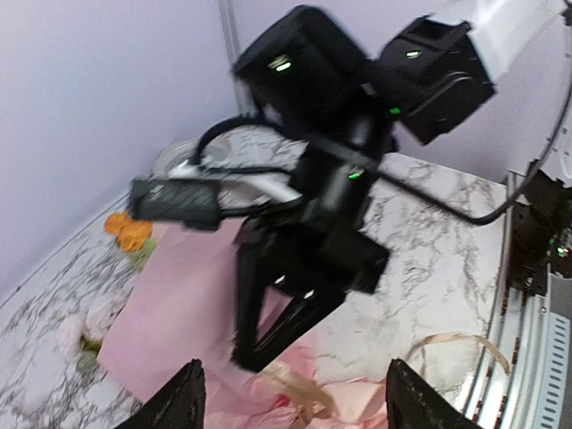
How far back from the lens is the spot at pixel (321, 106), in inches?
Around 6.8 in
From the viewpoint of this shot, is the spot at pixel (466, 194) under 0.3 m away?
Nope
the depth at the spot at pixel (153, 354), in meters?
Around 0.232 m
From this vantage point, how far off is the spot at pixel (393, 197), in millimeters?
Around 500 mm
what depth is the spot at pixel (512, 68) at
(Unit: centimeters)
Around 41.0 cm
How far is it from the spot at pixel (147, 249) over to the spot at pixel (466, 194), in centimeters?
Around 56.0 cm
